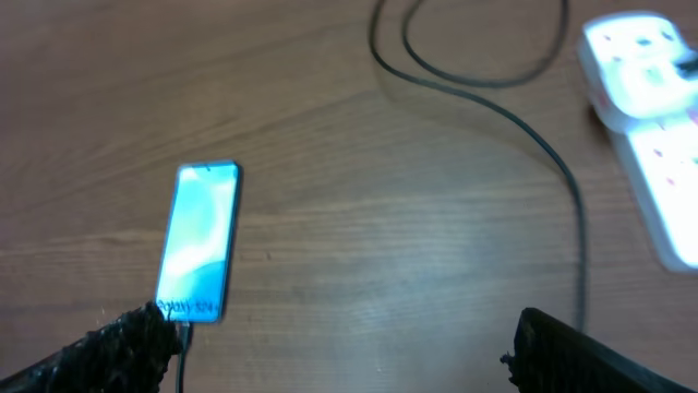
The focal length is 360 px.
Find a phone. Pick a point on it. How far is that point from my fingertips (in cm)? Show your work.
Where the fingertips would meet: pixel (344, 324), depth ~ 9.5 cm
Phone: pixel (190, 296), depth ~ 33.3 cm
Forward = object depth - fingertip depth = 33.3 - 9.5 = 23.8 cm
Right of the fingertips ~ -14.7 cm
Down from the fingertips ~ 6.1 cm
Total distance = sqrt(forward**2 + right**2 + down**2) = sqrt(23.8**2 + (-14.7)**2 + 6.1**2) = 28.6 cm
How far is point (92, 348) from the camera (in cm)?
6.7
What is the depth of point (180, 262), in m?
0.35
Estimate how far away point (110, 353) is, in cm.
7.1
